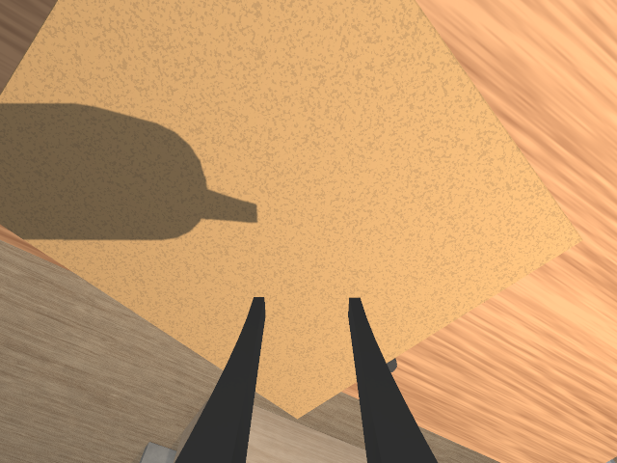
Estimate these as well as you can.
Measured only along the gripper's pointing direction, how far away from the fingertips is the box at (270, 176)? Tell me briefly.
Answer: Close to 6 centimetres.
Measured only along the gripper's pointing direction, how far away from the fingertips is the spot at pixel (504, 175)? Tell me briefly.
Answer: Close to 6 centimetres.
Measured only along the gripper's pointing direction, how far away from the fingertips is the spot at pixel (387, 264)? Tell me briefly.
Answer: Close to 6 centimetres.
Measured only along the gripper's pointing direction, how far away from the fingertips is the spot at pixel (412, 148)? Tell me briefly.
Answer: Close to 6 centimetres.
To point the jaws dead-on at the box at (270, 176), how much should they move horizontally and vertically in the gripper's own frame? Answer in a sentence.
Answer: Move the gripper 2 centimetres to the left and 3 centimetres up.
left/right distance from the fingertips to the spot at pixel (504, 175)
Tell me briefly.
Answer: 10 centimetres to the right.
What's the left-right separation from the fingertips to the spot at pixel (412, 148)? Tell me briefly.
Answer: Just about 5 centimetres to the right.
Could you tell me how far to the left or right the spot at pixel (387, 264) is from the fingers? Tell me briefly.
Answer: Looks like 4 centimetres to the right.
